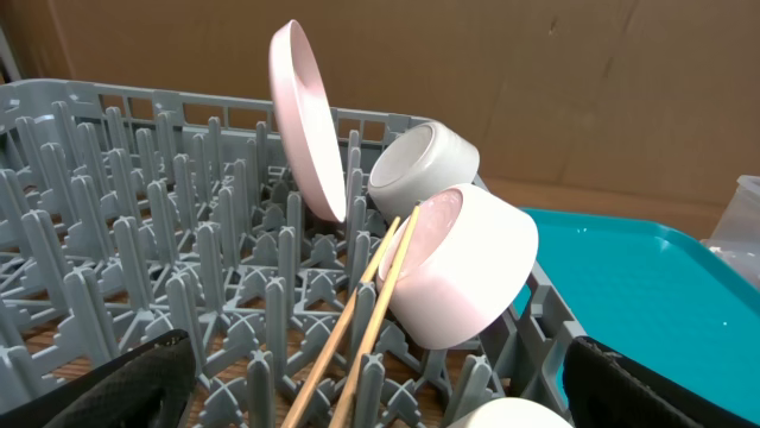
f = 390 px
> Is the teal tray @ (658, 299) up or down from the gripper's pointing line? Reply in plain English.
In the gripper frame, pointing straight at the teal tray @ (658, 299) requires the gripper to move down.
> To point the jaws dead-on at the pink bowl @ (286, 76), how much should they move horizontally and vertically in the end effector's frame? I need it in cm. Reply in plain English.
Shift it 6.8 centimeters to the left and 4.0 centimeters up.
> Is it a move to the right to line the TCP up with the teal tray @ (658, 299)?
Yep
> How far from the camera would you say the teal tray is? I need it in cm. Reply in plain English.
Looks like 39.6 centimeters.
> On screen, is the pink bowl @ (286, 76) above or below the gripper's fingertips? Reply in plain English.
In the picture, the pink bowl @ (286, 76) is above the gripper's fingertips.
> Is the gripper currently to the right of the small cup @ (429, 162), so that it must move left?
Nope
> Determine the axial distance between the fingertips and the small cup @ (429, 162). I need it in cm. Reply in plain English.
That'd be 25.2 centimeters.
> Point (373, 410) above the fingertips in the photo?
Nope.
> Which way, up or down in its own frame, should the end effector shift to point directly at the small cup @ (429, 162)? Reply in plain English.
To aim directly at the small cup @ (429, 162), the end effector must shift, in its own frame, down.
